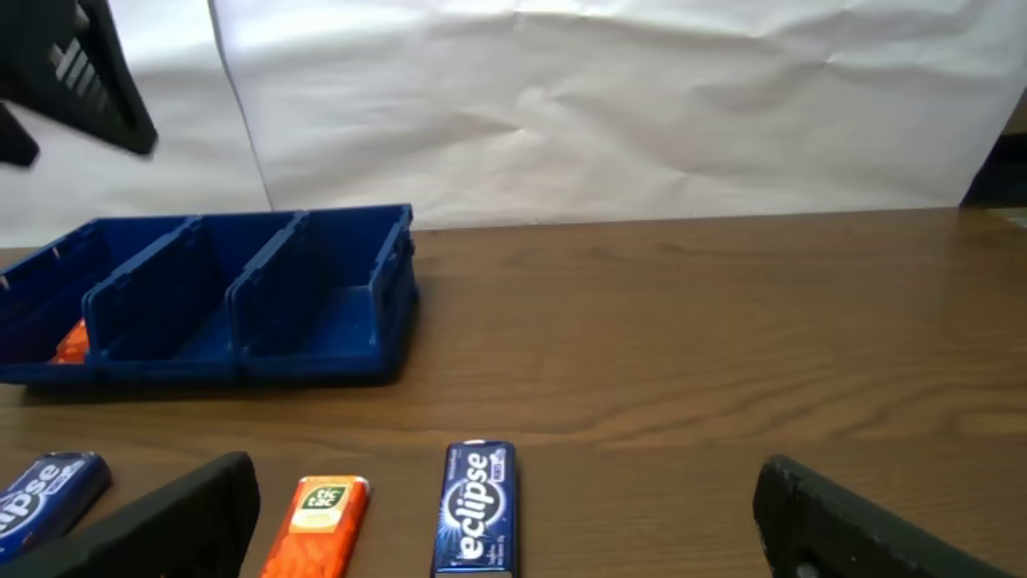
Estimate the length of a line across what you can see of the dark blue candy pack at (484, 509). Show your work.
True span ≈ 3.8 cm
Endpoints: (440, 508), (517, 510)
Span in pixels = √((517 - 440)² + (510 - 508)²) = 77 px
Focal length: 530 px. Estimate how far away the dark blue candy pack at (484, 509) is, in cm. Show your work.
Depth = focal length · true span / span in pixels = 530 · 3.8 / 77 = 26.2 cm
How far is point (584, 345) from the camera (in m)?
0.411
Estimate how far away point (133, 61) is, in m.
0.518
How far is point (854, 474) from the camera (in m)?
0.293
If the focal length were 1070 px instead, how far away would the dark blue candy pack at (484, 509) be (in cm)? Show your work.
Depth = focal length · true span / span in pixels = 1070 · 3.8 / 77 = 52.8 cm
